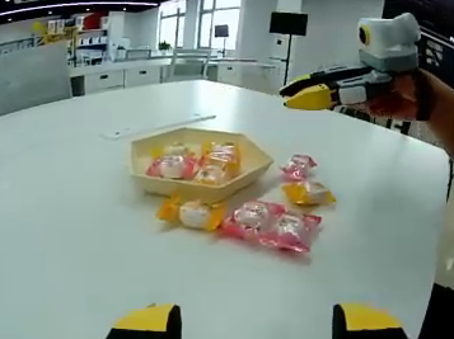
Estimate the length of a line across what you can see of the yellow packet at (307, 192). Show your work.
Actual size ≈ 6.3 cm
Endpoints: (284, 192), (331, 192)
Size in pixels = 331 − 284 = 47 px
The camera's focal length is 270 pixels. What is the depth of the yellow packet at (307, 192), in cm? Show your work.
Depth = focal length × actual size ÷ size in pixels = 270 × 6.3 ÷ 47 = 36.2 cm
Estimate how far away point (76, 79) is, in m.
1.901
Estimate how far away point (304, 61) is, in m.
4.931
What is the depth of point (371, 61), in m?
0.297
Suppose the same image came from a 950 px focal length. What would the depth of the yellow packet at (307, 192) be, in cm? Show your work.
Depth = focal length × actual size ÷ size in pixels = 950 × 6.3 ÷ 47 = 127.3 cm
